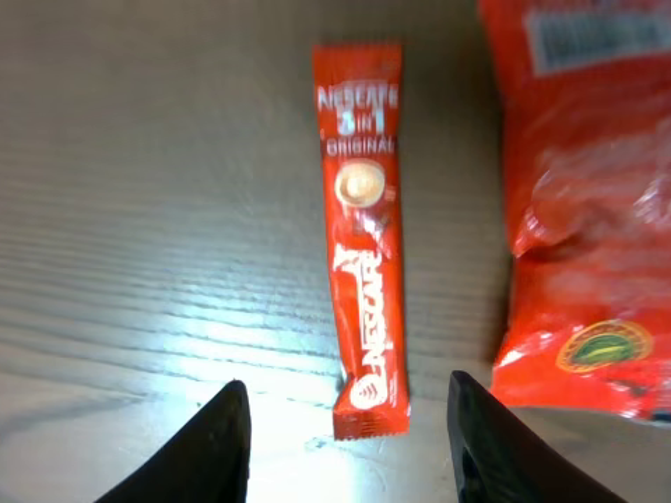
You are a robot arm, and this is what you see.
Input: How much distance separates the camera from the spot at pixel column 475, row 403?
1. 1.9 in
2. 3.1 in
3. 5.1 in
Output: 2. 3.1 in
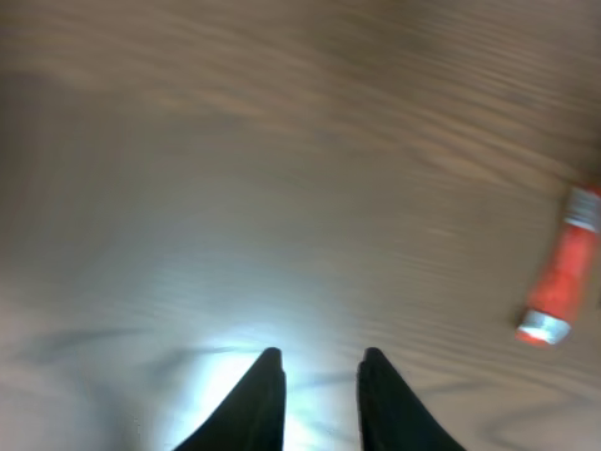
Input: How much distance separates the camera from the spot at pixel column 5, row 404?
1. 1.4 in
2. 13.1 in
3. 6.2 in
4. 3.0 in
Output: 2. 13.1 in
